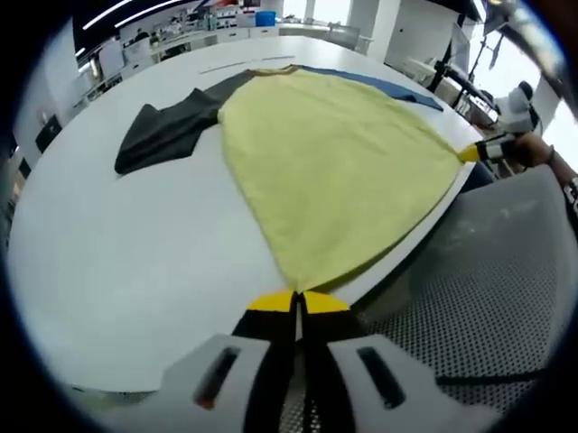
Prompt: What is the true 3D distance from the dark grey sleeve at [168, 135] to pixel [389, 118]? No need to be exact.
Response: 14 inches

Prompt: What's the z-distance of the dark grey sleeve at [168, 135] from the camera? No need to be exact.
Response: 8 inches

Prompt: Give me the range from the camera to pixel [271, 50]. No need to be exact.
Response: 19 inches

